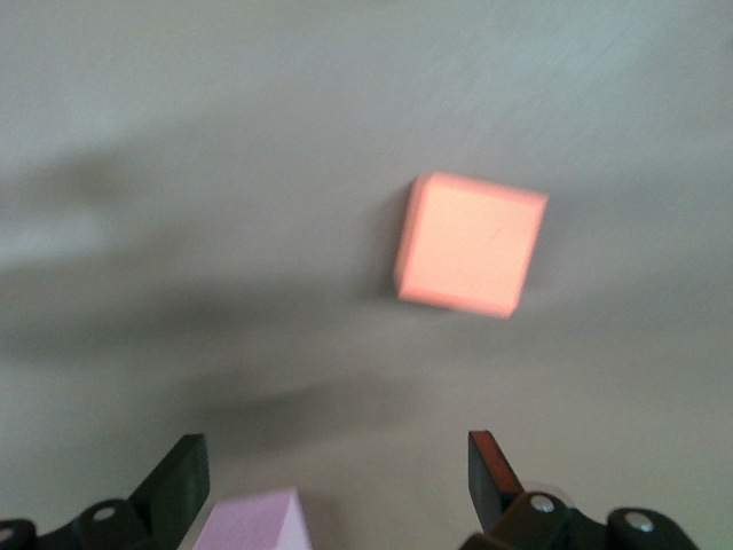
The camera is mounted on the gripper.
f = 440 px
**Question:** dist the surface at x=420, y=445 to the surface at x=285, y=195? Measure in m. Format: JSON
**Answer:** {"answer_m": 0.192}

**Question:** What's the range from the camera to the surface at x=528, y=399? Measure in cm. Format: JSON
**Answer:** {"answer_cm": 29.9}

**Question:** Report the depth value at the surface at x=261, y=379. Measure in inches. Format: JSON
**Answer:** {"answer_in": 11.8}

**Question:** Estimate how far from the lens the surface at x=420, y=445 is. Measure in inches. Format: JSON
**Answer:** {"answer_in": 12.1}

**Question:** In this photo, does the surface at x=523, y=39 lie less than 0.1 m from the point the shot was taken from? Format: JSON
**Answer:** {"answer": false}

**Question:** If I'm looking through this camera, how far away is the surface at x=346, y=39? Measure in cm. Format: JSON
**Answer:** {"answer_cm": 25.7}

